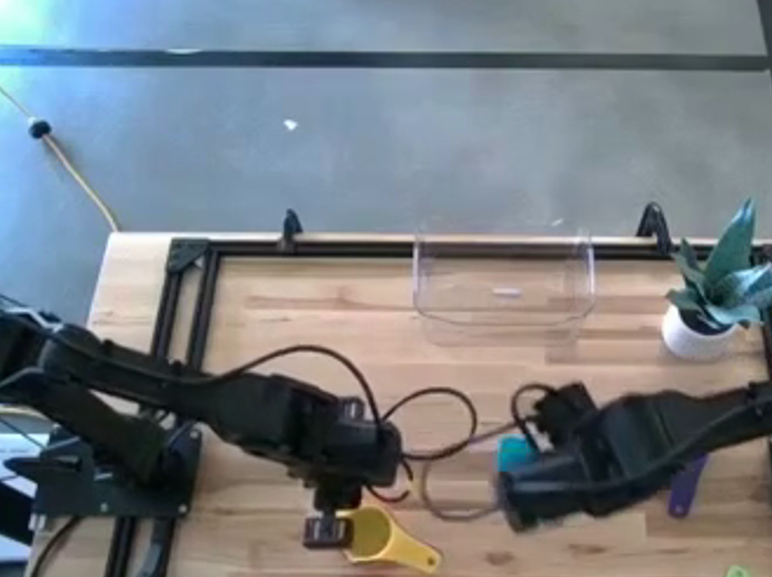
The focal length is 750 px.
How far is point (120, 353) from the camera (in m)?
0.673
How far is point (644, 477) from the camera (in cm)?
58.1
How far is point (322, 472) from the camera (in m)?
0.806
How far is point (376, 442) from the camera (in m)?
0.736
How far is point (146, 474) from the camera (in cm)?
91.2
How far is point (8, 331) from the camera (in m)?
0.683
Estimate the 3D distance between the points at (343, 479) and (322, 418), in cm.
10.6
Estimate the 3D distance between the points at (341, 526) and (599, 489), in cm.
34.3
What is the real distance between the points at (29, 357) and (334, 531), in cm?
35.0
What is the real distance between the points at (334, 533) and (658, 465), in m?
0.408
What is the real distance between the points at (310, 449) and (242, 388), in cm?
8.9
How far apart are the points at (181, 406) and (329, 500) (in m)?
0.232
